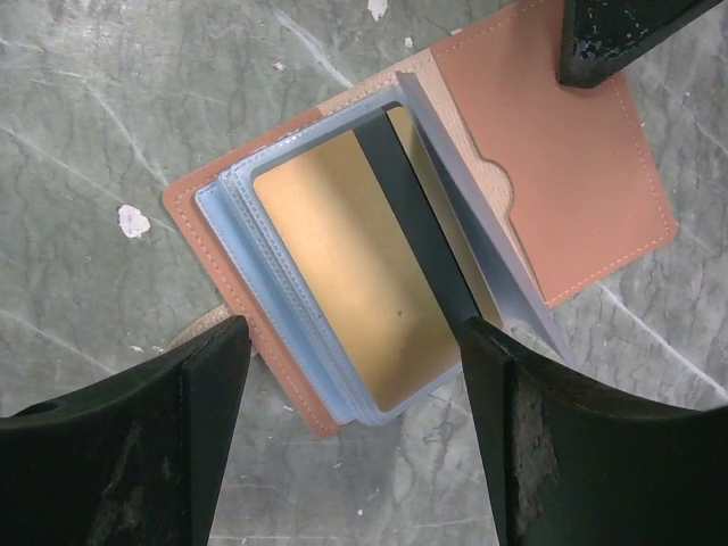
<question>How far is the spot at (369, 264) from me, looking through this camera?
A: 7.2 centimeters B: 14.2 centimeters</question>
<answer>B</answer>
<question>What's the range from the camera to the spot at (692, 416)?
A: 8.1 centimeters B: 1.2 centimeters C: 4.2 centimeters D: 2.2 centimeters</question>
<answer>C</answer>
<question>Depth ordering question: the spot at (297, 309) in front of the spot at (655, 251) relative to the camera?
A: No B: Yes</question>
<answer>B</answer>
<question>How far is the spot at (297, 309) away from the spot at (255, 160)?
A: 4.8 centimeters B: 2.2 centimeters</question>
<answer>A</answer>
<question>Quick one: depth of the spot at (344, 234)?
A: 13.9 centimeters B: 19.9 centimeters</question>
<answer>A</answer>
